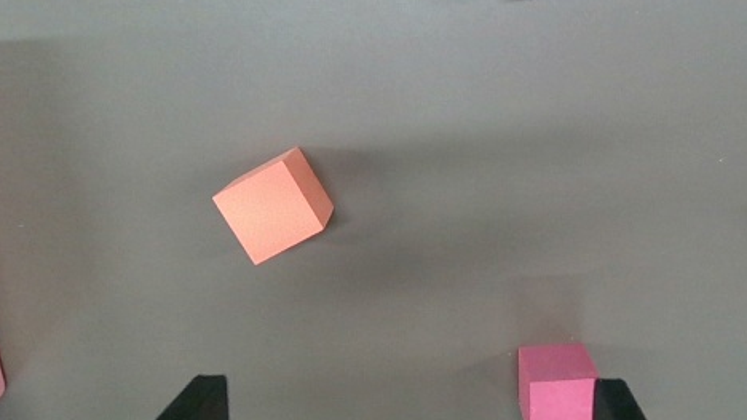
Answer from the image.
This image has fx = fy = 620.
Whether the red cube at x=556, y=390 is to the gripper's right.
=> yes
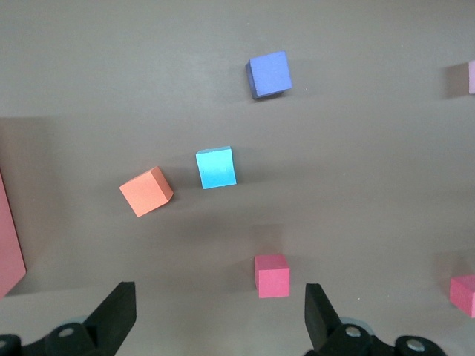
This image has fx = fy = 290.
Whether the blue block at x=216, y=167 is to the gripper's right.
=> no
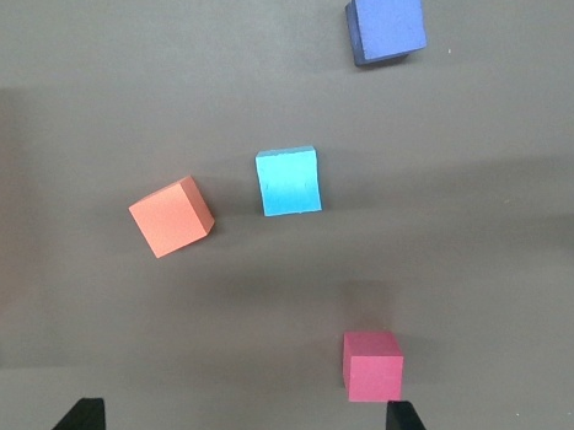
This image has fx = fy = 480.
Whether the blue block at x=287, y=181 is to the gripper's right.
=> yes
